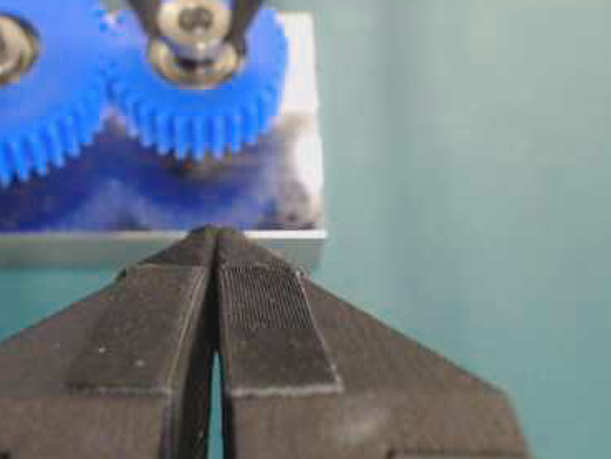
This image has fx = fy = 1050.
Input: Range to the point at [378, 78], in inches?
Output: 17 in
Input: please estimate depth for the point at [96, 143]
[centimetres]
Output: 39 cm
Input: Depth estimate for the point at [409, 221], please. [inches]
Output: 16 in
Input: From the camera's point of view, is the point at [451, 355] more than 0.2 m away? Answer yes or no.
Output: Yes
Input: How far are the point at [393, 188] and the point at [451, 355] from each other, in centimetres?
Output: 7 cm
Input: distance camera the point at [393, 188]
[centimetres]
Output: 40 cm
